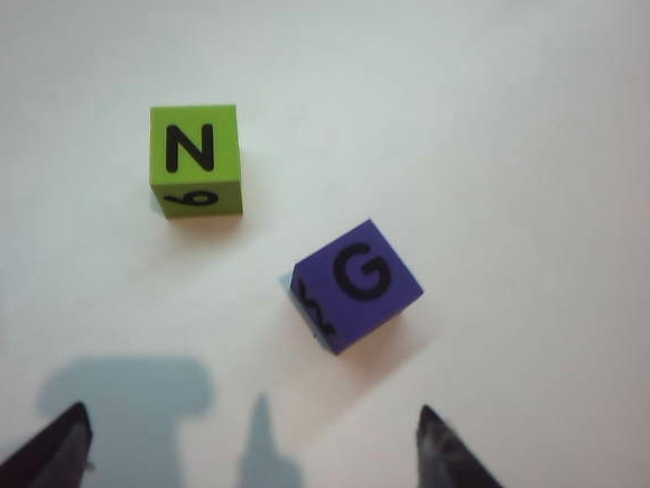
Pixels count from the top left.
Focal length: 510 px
### From fingertips to the purple block, what's the distance? Roughly is fine. Tell me briefly.
roughly 17cm

